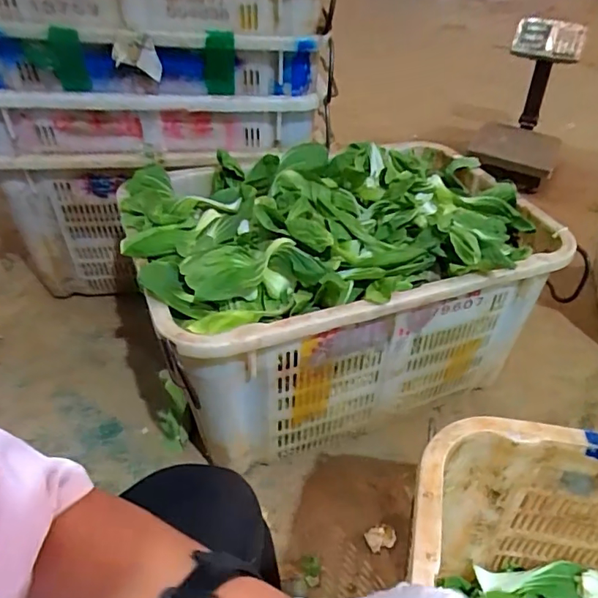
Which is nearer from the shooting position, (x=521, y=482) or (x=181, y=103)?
(x=521, y=482)

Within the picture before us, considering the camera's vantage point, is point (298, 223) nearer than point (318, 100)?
Yes

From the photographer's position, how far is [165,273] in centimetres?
71.3

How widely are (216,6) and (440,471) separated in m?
0.814

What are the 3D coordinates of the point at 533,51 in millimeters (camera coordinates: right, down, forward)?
(862, -895, 1877)

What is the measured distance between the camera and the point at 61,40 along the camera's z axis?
0.861 metres

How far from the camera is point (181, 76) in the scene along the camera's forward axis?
3.018 feet

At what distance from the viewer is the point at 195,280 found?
0.704 metres

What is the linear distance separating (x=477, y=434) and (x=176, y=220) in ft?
1.714

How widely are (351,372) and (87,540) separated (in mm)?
521

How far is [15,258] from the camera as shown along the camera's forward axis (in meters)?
1.326

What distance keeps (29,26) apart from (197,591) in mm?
904

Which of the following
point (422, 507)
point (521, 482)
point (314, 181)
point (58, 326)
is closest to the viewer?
point (422, 507)

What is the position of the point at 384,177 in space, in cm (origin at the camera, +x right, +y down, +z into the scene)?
(15.3, -20.8, 89.9)

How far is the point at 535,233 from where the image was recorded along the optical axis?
2.852 ft

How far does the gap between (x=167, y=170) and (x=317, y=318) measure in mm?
484

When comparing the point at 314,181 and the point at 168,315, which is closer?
the point at 168,315

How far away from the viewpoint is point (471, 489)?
1.892ft

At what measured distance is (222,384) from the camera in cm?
70.2

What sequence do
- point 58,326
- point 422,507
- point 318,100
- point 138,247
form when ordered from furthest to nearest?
1. point 58,326
2. point 318,100
3. point 138,247
4. point 422,507

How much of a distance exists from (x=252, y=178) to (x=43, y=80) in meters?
0.366

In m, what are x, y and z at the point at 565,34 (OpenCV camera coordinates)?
(0.920, -0.899, 1.759)

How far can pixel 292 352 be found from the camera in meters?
0.688
